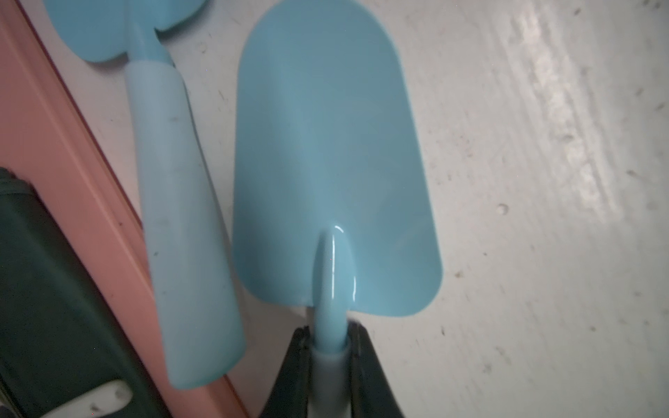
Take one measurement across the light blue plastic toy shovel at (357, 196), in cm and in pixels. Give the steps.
Real size ≈ 7.4 cm
Edges: (233, 221), (425, 183)
Apparent size = √((425 − 233)² + (221 − 183)²) = 196 px
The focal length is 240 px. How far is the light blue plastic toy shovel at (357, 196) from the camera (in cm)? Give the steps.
Distance = focal length × real size / apparent size = 240 × 7.4 / 196 = 9.1 cm
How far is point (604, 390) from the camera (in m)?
0.078
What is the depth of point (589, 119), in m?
0.065
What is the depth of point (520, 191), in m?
0.072
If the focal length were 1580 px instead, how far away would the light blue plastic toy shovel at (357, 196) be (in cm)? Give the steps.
Distance = focal length × real size / apparent size = 1580 × 7.4 / 196 = 59.7 cm
